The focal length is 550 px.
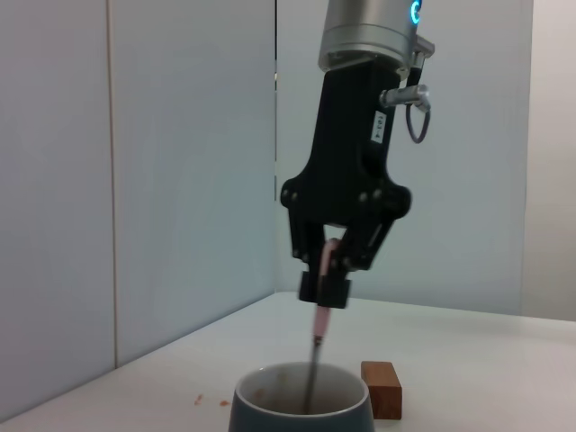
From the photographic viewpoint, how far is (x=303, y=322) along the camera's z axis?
779 millimetres

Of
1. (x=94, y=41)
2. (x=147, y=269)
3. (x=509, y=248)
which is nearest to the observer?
(x=94, y=41)

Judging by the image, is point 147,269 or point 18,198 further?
point 147,269

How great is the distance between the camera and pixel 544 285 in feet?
6.323

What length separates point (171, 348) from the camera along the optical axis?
67.0 cm

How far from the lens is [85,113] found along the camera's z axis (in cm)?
55.3

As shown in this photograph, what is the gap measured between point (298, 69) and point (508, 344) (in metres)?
0.545

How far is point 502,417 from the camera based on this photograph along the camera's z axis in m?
0.481

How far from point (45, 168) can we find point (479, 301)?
657 millimetres

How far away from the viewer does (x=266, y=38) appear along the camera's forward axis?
0.910m

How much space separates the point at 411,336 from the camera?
0.711m

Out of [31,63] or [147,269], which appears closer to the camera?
[31,63]

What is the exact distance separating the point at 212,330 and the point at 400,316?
0.902 feet

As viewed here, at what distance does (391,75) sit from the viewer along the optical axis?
33.4 cm

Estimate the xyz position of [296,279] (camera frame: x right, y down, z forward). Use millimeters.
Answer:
(26, 108, 964)

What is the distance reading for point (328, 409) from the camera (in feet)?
1.133

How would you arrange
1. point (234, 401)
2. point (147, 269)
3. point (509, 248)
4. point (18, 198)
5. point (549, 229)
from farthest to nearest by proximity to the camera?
point (549, 229), point (509, 248), point (147, 269), point (18, 198), point (234, 401)

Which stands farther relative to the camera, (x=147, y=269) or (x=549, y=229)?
(x=549, y=229)

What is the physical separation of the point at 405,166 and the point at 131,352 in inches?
20.10

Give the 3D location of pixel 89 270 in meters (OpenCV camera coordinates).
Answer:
(-0.197, 0.054, 0.565)

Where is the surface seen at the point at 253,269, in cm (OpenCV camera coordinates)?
(-4.7, 8.4, 89.6)

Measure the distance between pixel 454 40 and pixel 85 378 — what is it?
0.696 m

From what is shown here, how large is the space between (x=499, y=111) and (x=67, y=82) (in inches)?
24.26
